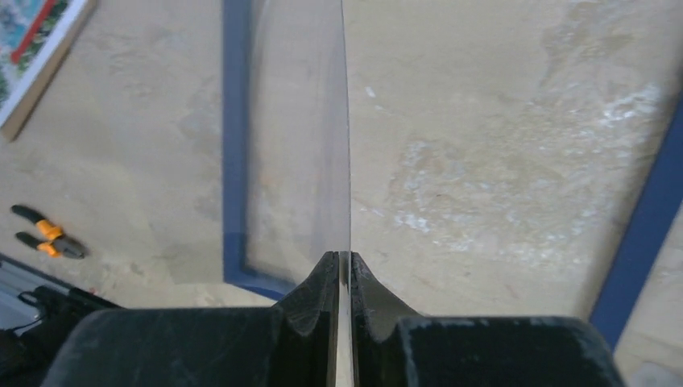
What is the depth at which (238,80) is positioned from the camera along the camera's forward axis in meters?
0.303

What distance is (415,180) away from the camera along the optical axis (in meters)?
0.281

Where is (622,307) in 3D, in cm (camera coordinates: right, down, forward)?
(19.3, 7.7, 24.3)

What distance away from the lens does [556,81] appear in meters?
0.228

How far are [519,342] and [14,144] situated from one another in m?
0.639

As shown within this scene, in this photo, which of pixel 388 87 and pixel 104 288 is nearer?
pixel 388 87

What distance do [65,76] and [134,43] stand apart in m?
0.120

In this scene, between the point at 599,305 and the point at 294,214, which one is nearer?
the point at 599,305

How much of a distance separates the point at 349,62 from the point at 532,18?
0.129 meters

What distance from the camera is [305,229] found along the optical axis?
1.091 feet

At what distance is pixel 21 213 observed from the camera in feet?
1.603

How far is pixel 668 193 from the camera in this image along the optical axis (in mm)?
219

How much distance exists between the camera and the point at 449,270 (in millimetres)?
291

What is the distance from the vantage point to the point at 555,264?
26.0 centimetres

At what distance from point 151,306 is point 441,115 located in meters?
0.433

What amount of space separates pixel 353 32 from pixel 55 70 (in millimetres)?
363

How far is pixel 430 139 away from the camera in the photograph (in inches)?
10.55

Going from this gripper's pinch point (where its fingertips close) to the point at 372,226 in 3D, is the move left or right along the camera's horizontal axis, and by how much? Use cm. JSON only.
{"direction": "right", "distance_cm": 2.3}

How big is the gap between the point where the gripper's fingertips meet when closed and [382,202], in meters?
0.153

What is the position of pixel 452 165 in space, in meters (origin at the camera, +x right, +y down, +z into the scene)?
(0.080, -0.025, 0.267)

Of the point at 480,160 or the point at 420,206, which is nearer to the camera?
the point at 480,160

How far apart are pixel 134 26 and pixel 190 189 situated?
168 mm

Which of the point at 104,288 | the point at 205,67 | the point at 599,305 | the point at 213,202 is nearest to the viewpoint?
the point at 599,305

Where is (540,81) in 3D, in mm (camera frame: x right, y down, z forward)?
(128, -78, 231)

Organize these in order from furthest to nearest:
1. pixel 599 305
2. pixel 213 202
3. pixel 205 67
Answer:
1. pixel 213 202
2. pixel 205 67
3. pixel 599 305

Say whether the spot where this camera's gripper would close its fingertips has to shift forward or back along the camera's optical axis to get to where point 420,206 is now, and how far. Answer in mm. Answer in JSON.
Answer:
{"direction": "forward", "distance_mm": 137}

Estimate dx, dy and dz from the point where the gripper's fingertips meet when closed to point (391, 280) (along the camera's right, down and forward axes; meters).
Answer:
(0.041, 0.048, 0.166)
